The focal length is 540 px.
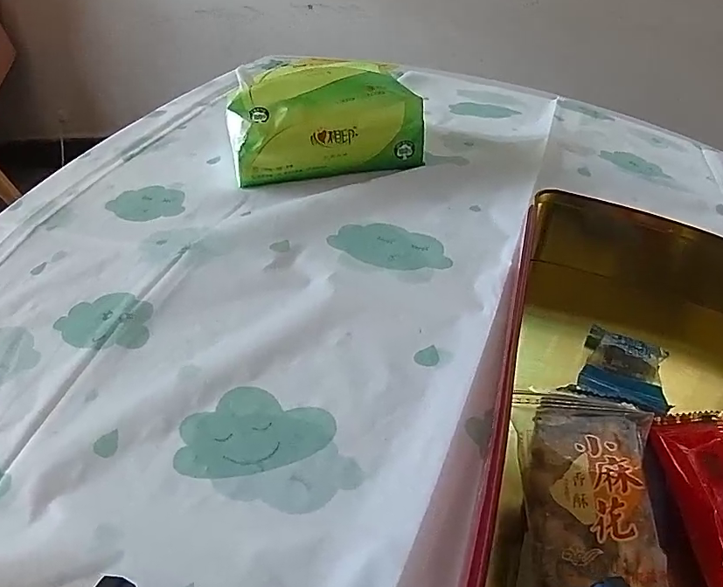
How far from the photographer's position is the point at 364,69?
382 millimetres

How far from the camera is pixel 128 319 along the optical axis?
0.894 feet

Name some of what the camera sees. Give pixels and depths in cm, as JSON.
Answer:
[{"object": "white tablecloth", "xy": [227, 325], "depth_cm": 26.5}]

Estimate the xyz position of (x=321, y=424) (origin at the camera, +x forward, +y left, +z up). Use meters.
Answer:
(0.218, 0.017, -0.054)

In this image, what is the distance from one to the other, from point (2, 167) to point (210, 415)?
8.282 ft

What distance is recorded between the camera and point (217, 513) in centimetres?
18.5

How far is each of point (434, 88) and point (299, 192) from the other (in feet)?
0.905

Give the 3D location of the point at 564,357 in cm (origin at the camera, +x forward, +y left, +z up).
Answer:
(24.7, -9.8, -2.8)

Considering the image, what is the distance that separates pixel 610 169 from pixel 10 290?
0.463 metres

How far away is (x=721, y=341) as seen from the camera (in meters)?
0.261

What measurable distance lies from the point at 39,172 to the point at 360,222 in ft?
7.049

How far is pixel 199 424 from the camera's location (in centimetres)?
21.7

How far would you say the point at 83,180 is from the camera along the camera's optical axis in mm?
419

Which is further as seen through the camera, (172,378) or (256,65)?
(256,65)

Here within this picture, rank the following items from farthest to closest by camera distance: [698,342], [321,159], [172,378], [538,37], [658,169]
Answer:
[538,37]
[658,169]
[321,159]
[698,342]
[172,378]

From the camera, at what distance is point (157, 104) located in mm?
1617

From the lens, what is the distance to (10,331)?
0.899ft

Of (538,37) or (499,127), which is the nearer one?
(499,127)
